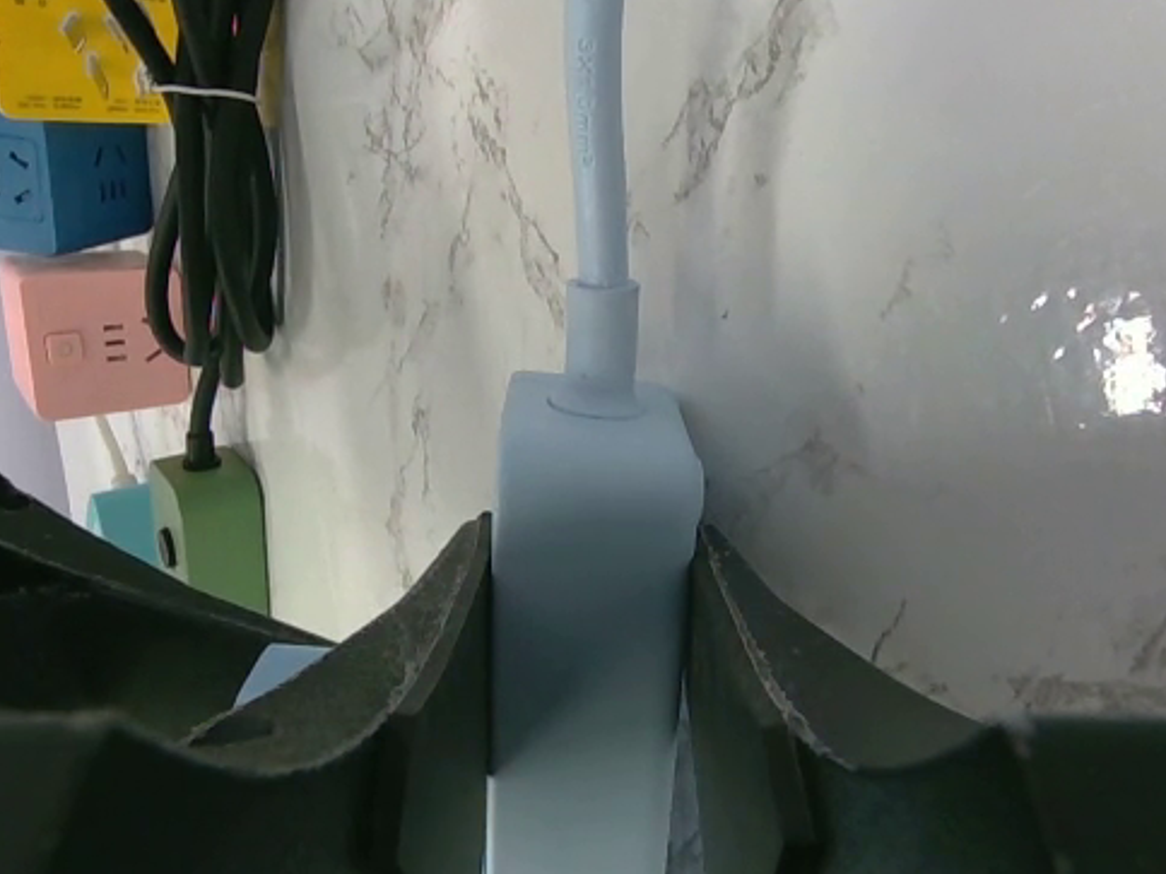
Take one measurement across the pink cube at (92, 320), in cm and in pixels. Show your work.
True size ≈ 6.5 cm
Opposite edges: (82, 253), (106, 413)
Size in the image = √((106 − 82)² + (413 − 253)²) = 162 px
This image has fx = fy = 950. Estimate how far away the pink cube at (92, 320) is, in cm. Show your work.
Distance from the camera = focal length × true size ÷ size in the image = 950 × 6.5 ÷ 162 = 38.1 cm
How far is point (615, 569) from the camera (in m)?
0.123
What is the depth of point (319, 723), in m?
0.074
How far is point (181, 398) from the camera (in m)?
0.403
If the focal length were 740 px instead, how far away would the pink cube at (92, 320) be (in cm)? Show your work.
Distance from the camera = focal length × true size ÷ size in the image = 740 × 6.5 ÷ 162 = 29.7 cm
